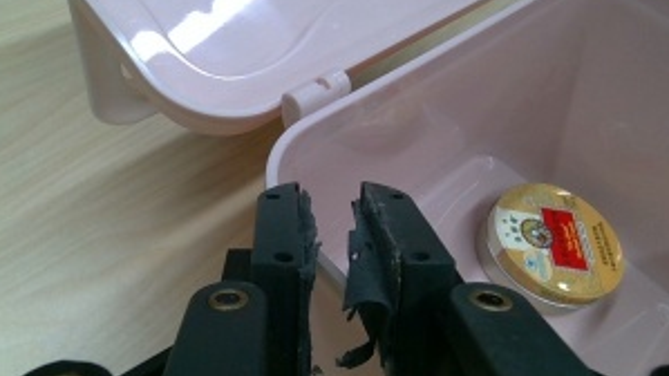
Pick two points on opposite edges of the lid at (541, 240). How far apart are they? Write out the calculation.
Real span ≈ 6.9 cm
Edges: (488, 218), (622, 273)
Span in pixels = √((622 - 488)² + (273 - 218)²) = 145 px
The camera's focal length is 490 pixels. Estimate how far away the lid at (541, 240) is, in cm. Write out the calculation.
Distance = focal length · real span / span in pixels = 490 · 6.9 / 145 = 23.3 cm
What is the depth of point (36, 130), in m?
0.27
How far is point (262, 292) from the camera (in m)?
0.07
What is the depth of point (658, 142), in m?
0.23
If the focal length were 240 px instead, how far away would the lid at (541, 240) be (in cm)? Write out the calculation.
Distance = focal length · real span / span in pixels = 240 · 6.9 / 145 = 11.4 cm
